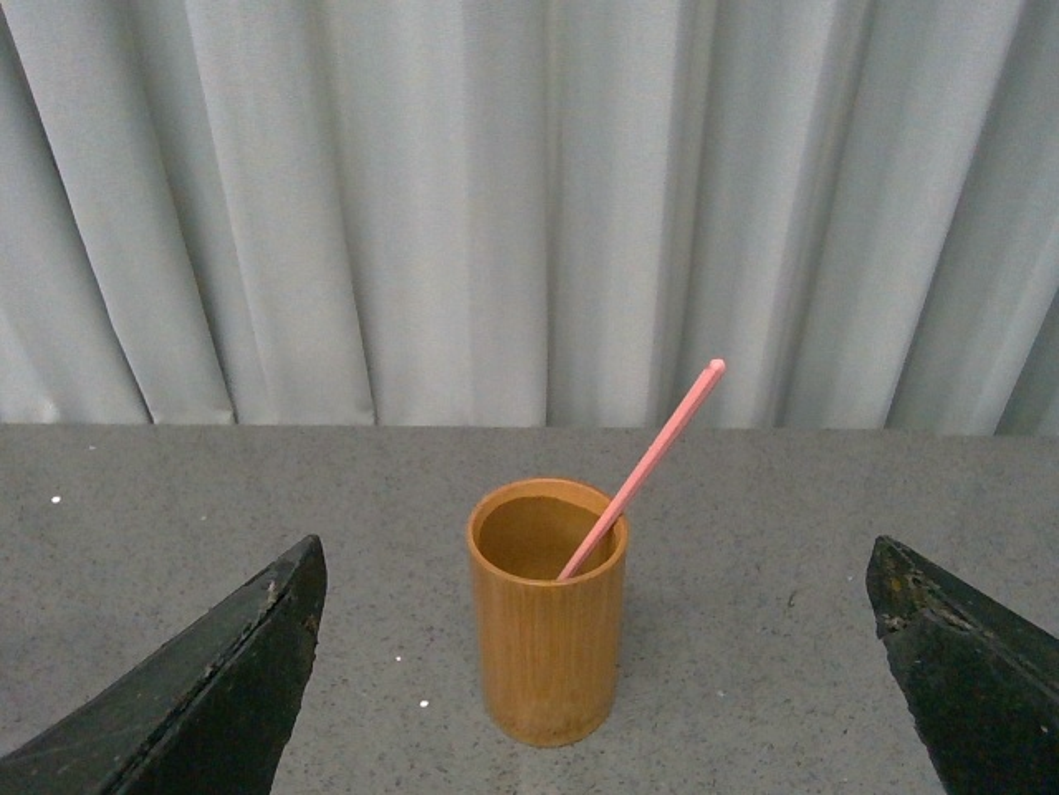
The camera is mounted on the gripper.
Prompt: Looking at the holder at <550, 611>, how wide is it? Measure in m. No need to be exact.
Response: 0.07 meters

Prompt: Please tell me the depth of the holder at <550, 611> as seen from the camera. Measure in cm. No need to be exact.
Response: 31 centimeters

